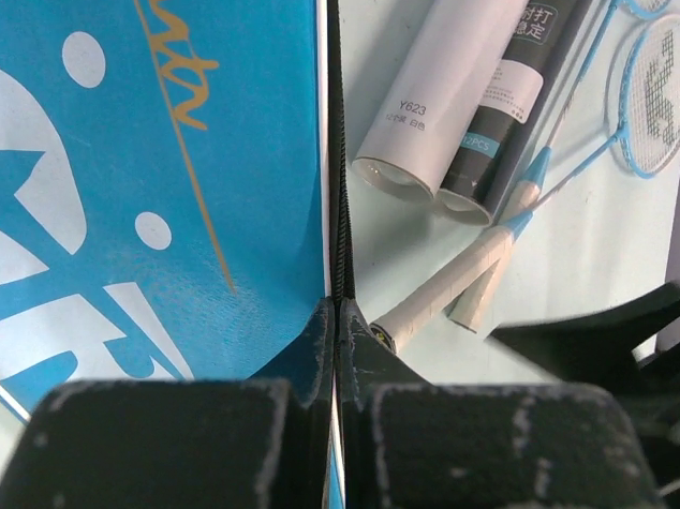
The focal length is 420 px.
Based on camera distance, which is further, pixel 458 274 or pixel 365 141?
pixel 458 274

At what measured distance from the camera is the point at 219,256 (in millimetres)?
172

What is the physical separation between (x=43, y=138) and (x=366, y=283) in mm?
238

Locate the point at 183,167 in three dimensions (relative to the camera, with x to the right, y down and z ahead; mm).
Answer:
(-62, -35, 165)

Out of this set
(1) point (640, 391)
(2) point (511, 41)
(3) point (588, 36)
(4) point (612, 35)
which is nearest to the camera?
(1) point (640, 391)

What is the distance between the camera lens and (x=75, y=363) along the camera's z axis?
0.219m

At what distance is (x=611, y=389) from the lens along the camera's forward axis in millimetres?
266

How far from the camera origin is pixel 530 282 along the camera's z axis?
47.5 cm

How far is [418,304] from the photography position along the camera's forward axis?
31.7 centimetres

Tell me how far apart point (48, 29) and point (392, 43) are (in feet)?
0.770

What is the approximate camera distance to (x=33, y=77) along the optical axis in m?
0.174

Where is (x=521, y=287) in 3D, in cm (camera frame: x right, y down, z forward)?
(20.6, 3.7, 46.8)

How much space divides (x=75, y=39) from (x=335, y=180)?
0.123 m

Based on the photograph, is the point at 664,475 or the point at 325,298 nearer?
the point at 325,298

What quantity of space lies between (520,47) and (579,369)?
0.810 ft

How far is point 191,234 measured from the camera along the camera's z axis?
0.176m

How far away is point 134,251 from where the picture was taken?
193 millimetres

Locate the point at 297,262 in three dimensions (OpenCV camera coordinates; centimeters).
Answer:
(-1.6, 0.2, 15.6)

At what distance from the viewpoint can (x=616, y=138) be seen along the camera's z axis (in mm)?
496

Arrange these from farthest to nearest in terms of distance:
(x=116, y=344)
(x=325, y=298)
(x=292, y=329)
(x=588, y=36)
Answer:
(x=588, y=36), (x=116, y=344), (x=292, y=329), (x=325, y=298)

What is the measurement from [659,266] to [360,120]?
0.605m

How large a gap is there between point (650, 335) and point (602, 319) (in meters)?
0.029

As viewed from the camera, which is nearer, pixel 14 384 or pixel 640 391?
pixel 14 384
